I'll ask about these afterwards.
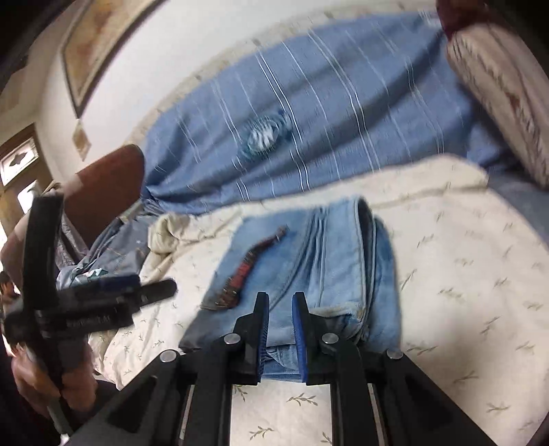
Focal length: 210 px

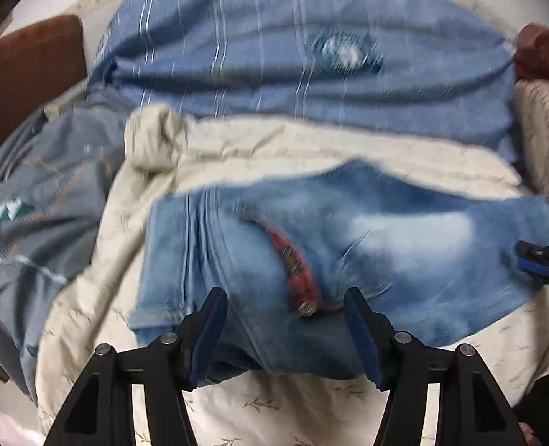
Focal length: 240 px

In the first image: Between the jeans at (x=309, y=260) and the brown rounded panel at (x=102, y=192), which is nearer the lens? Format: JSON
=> {"result": "jeans"}
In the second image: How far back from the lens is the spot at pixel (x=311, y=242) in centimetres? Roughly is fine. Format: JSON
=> {"result_cm": 19}
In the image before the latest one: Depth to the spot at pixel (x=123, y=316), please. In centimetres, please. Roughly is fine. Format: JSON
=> {"result_cm": 11}
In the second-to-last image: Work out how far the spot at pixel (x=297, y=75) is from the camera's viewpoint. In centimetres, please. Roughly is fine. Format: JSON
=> {"result_cm": 41}
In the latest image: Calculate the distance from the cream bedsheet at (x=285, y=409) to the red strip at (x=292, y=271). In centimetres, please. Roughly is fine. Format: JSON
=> {"result_cm": 11}
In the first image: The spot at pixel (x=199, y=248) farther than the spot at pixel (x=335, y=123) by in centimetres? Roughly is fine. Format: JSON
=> {"result_cm": 12}
